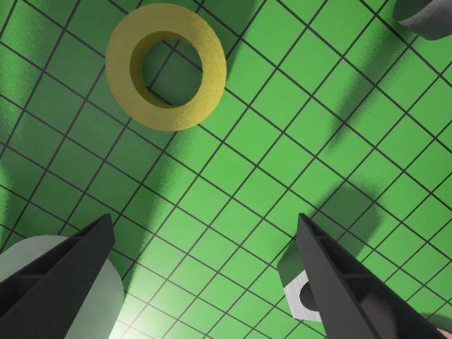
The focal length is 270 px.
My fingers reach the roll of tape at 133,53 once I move 2.9cm left, 8.3cm up and 1.0cm forward.
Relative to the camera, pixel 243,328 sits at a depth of 18.5cm.
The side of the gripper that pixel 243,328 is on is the right.
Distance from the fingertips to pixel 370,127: 10.4cm.
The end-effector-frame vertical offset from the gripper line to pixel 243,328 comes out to 9.2cm down.
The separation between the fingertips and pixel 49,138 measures 9.6cm.
